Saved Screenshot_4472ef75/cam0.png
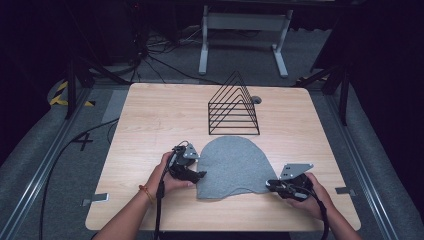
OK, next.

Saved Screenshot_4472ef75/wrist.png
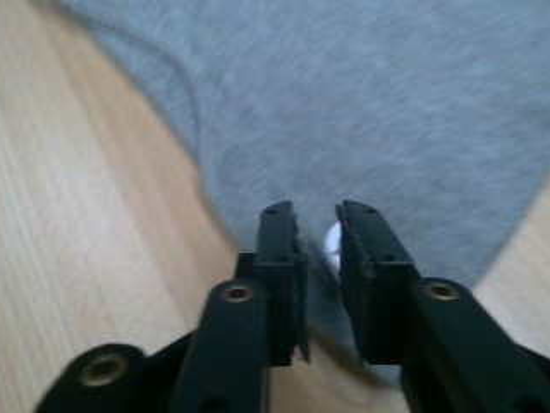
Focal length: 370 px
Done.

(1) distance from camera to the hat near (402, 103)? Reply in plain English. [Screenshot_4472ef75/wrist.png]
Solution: The hat near (402, 103) is at a depth of 14.5 cm.
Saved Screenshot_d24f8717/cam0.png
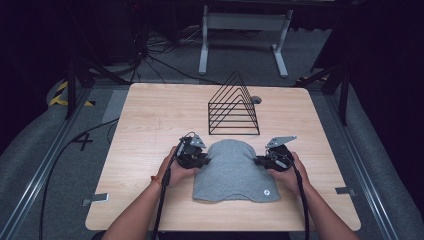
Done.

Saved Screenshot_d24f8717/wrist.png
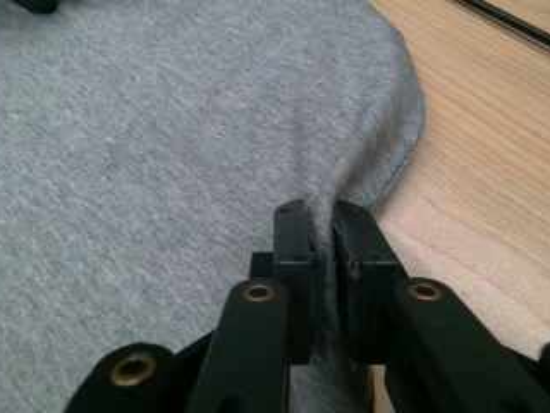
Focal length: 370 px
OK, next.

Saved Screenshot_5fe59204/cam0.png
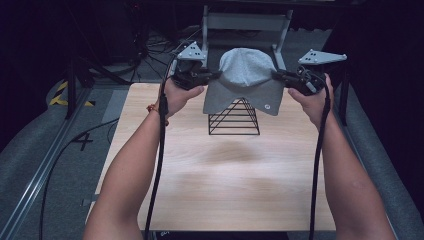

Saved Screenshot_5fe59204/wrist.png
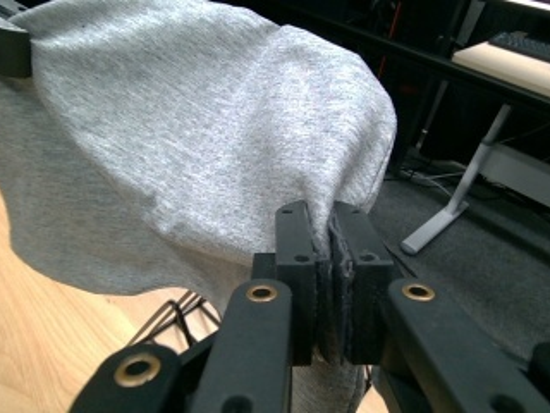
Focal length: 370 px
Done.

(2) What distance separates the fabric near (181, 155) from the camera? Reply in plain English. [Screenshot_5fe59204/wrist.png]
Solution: Looking through the camera, the fabric near (181, 155) is about 16.7 cm away.
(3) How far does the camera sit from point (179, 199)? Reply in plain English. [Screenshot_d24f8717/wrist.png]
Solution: The distance from the camera to point (179, 199) is 10.4 cm.
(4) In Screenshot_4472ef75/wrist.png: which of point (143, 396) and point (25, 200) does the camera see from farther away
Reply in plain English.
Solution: Between point (143, 396) and point (25, 200), the one lying at greater depth is point (25, 200).
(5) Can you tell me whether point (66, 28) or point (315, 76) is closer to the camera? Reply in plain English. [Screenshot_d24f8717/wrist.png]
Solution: Between point (315, 76) and point (66, 28), the nearer to the camera turns out to be point (315, 76).
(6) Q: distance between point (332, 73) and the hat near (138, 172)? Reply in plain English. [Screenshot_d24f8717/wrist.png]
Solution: The distance from point (332, 73) to the hat near (138, 172) is 6.7 cm.
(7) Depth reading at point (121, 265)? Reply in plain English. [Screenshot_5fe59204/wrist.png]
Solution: The distance between the lens and point (121, 265) is 18.2 cm.
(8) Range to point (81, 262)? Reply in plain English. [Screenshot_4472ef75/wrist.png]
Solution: The camera is separated from point (81, 262) by 12.7 cm.
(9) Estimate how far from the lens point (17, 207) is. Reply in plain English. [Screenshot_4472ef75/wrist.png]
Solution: Point (17, 207) is at a depth of 13.4 cm.
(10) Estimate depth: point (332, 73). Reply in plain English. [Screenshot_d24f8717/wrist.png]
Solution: Point (332, 73) sits 11.8 cm from the camera.
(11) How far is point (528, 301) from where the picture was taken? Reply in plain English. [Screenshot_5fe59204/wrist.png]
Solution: The distance from the camera to point (528, 301) is 130.1 cm.
